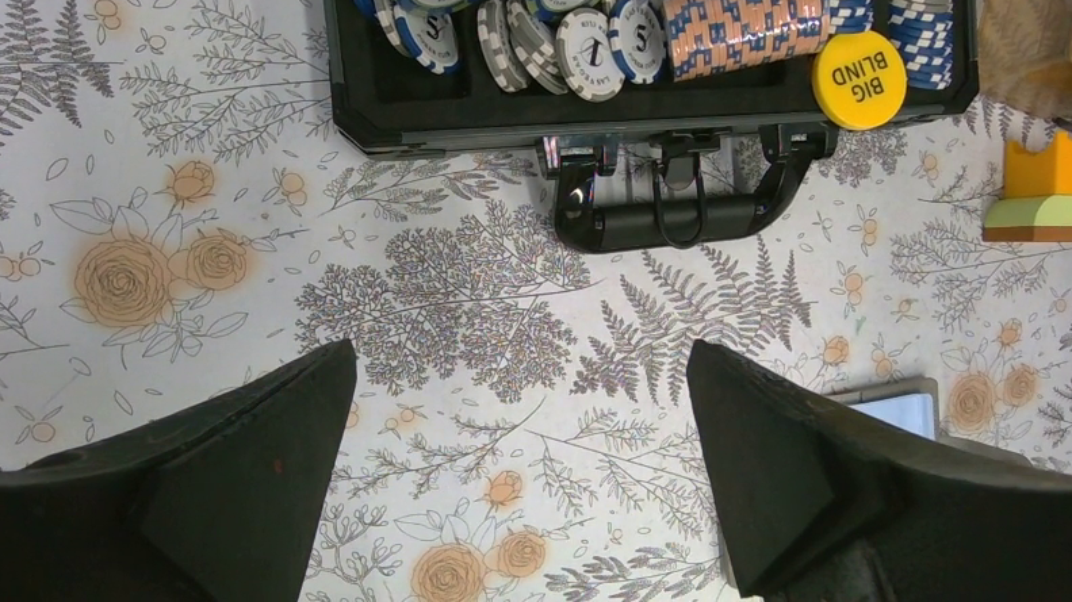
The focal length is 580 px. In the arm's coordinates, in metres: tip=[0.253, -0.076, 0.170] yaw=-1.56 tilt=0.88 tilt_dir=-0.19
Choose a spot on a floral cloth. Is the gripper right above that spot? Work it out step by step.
Floral cloth: pixel (190, 242)
Where the gripper would land: (456, 312)
Error right in the picture ≈ -0.127 m
Error up in the picture ≈ 0.034 m
Picture right, in the arm's axes = (cos(yaw), sin(yaw)) = (cos(-1.56), sin(-1.56)) = (0.011, -1.000)
Picture up, in the arm's axes = (-sin(yaw), cos(yaw)) = (1.000, 0.011)
Move = error right × picture right + error up × picture up = -0.127 × (0.011, -1.000) + 0.034 × (1.000, 0.011) = (0.033, 0.127) m
Target = tip + move = (0.253, -0.076) + (0.033, 0.127) = (0.286, 0.051) m
Distance to move = √(0.033² + 0.127²) = 0.131 m
Lined up (within 0.02 m)? 0.131 ≥ 0.02, so no
